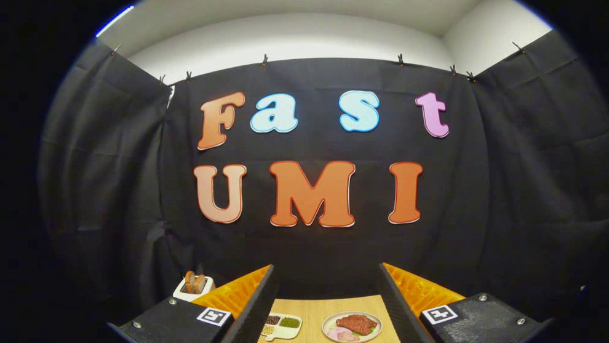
Question: Estimate the camera's range to the surface at <346, 176>. I need it in mm. Answer in a sentence.
Answer: The surface at <346, 176> sits about 786 mm away.

Question: Is the surface at <302, 45> less than 2000 mm away from where the picture was taken? Answer yes or no.
Answer: yes

Question: Is the surface at <224, 71> more than 2000 mm from where the picture was taken? Answer yes or no.
Answer: no

Question: Estimate the true distance between the surface at <346, 176> and the surface at <328, 161>. I need it in mm. Tell me briefly.
Answer: Roughly 101 mm in a straight line.

